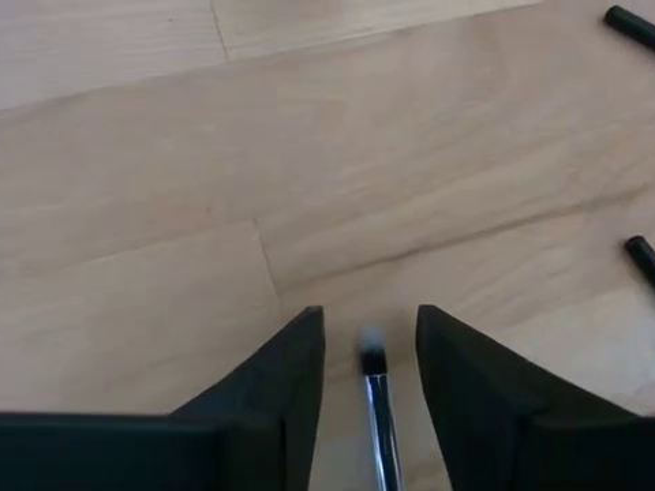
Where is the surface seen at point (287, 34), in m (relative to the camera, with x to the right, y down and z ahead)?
(-0.011, -0.058, 0.121)

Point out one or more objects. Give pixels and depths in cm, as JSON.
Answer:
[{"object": "thin dark makeup stick", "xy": [374, 397], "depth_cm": 10.4}]

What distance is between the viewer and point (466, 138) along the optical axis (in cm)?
12.0

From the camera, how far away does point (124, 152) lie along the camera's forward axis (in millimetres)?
109

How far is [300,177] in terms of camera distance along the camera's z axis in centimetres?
11.3

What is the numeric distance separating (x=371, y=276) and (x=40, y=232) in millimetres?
81

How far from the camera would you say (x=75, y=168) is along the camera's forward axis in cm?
10.7

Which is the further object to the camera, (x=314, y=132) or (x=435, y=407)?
(x=314, y=132)

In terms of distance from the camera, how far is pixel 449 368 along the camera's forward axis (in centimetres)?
8.2

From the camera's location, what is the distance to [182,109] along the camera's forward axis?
0.113 metres

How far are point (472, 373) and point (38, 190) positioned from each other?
0.105 meters

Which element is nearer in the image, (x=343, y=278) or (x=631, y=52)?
(x=343, y=278)

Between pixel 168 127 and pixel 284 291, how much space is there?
0.051m

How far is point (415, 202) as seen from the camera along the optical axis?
0.377ft

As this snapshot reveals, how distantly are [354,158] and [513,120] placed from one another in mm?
47

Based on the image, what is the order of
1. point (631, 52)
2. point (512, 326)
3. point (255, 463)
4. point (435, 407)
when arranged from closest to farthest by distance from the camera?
1. point (255, 463)
2. point (435, 407)
3. point (512, 326)
4. point (631, 52)

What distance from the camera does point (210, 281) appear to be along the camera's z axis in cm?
10.5

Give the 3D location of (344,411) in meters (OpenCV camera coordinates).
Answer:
(0.004, 0.039, 0.103)
